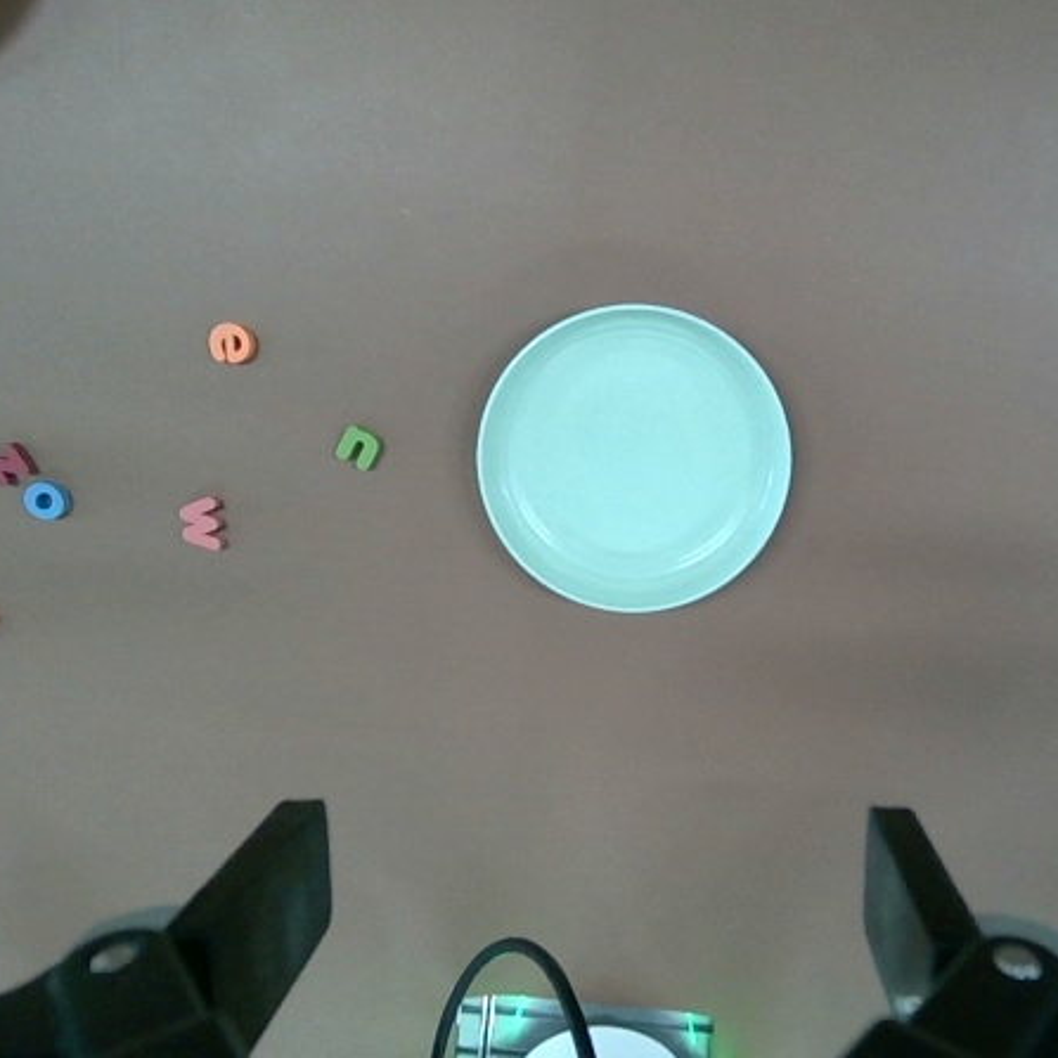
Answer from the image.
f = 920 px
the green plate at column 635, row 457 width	19.8 cm
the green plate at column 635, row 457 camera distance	59.7 cm
